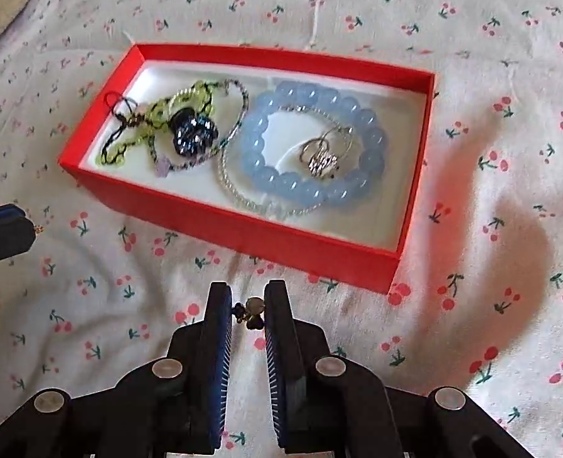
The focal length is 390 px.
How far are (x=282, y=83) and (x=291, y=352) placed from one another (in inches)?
5.51

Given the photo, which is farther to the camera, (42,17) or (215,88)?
(42,17)

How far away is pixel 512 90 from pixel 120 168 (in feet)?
0.768

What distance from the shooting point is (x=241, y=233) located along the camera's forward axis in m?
0.166

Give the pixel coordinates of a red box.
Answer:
(248, 236)

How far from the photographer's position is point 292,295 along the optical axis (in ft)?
0.620

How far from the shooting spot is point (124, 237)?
219 mm

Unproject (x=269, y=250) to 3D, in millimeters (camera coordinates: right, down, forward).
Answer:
(-5, 10, 177)

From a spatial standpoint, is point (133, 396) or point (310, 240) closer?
point (133, 396)

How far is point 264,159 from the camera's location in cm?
17.5

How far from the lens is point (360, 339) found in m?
0.174

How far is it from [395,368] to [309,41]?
0.207 meters

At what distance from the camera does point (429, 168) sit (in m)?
0.202

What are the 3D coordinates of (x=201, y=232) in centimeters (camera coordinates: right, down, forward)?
(-4.0, 0.2, 19.3)

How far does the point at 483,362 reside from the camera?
5.47 inches

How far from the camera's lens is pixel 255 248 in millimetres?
184

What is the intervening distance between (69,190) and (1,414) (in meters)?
0.165

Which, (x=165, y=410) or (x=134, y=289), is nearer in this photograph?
(x=165, y=410)

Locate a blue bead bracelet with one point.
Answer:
(313, 142)
